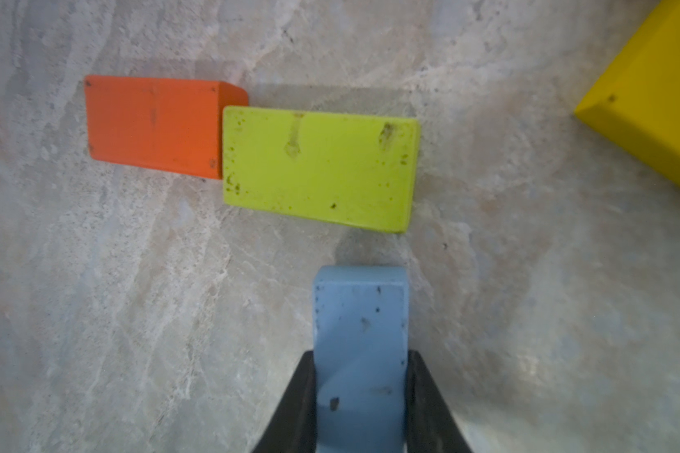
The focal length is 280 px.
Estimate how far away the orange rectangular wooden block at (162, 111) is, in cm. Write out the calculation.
Physical span ~ 3.0 cm
Opposite edges: (154, 169), (168, 79)
Span in pixels = sqrt((168 - 154)**2 + (169 - 79)**2) = 91 px
Distance = focal length * physical span / span in pixels = 280 * 3.0 / 91 = 9.2 cm
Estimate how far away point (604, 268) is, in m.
0.082
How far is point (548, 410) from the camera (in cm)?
9.2
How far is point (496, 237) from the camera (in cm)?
8.8
